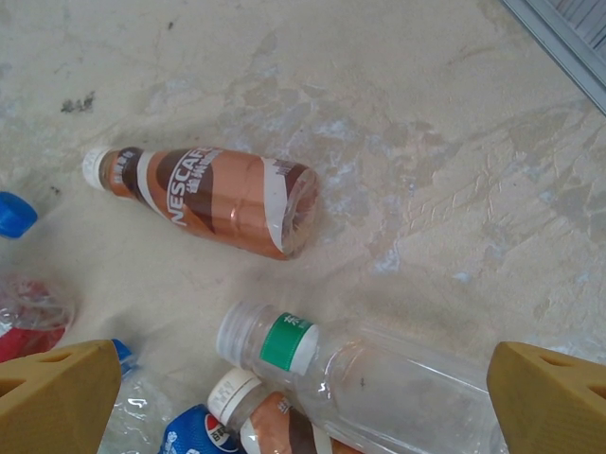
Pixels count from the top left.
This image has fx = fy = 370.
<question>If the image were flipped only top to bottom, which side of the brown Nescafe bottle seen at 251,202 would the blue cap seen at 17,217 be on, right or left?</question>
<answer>left</answer>
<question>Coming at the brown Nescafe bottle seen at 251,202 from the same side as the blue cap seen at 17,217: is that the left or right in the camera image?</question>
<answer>left</answer>
